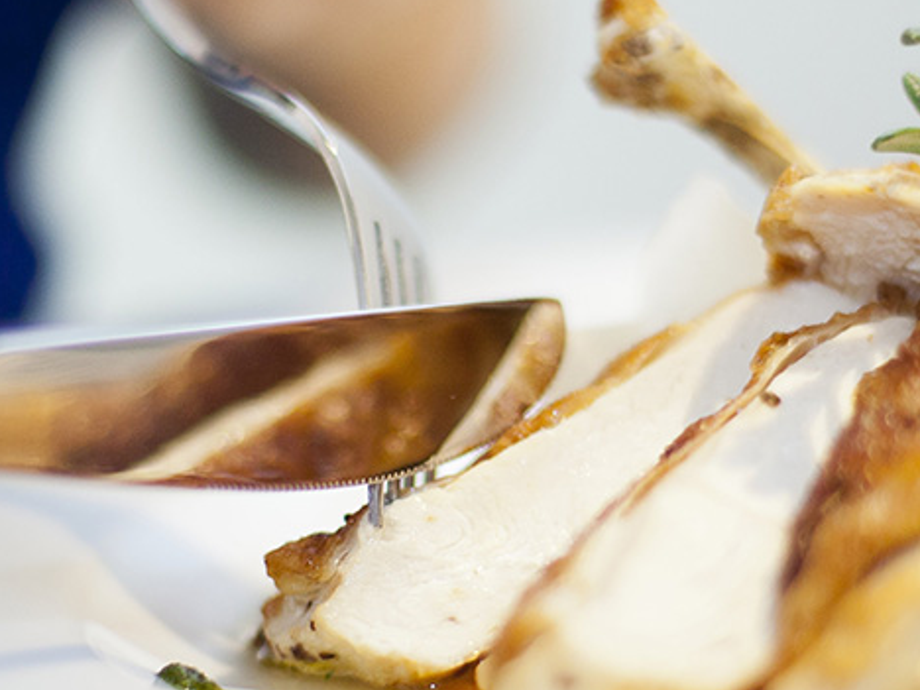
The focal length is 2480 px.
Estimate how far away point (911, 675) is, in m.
0.273
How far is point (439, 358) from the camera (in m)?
0.328
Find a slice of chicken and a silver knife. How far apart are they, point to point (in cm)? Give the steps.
Slice of chicken: pixel (508, 506), depth ≈ 35.2 cm
Silver knife: pixel (175, 400), depth ≈ 29.7 cm
Offset across the image ≈ 4.4 cm
Depth offset = 35.2 - 29.7 = 5.5 cm
Total distance = √(offset across the image² + depth offset²) = √(4.4² + 5.5²) = 7.0 cm
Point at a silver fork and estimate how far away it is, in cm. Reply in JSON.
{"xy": [191, 44], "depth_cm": 36.8}
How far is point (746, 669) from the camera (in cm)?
29.2
